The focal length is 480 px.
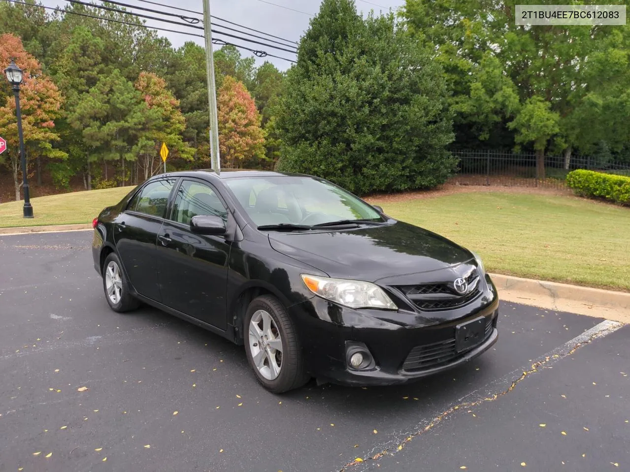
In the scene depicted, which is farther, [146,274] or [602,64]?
[602,64]

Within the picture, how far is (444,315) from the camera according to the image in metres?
3.21

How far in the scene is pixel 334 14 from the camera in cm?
2019

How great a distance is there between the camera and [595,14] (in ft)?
68.2

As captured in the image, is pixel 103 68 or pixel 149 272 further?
pixel 103 68

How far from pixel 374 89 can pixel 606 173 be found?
1047 cm

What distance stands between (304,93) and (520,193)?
1038 centimetres

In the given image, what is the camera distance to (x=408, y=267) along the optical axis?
334cm

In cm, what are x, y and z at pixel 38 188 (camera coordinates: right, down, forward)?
(-2467, -426, 4329)

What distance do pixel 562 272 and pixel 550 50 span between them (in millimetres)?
19729

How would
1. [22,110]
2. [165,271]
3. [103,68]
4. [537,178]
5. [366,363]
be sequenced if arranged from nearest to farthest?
1. [366,363]
2. [165,271]
3. [537,178]
4. [22,110]
5. [103,68]

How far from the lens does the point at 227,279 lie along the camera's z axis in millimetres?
3821

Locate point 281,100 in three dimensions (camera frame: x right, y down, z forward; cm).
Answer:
(-146, -580, 2075)

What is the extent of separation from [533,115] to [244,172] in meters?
20.0

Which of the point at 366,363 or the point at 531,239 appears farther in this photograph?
the point at 531,239

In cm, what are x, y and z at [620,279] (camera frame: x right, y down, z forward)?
(384, 55, 610)

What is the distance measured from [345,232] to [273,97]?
46.1 meters

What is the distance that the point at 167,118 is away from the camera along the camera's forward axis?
44350 mm

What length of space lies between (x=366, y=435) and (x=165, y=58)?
2033 inches

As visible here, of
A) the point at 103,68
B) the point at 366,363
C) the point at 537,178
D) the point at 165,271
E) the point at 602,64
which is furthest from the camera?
the point at 103,68

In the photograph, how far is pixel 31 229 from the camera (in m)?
12.5

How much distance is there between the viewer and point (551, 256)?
770cm

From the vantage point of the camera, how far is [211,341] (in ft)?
15.0
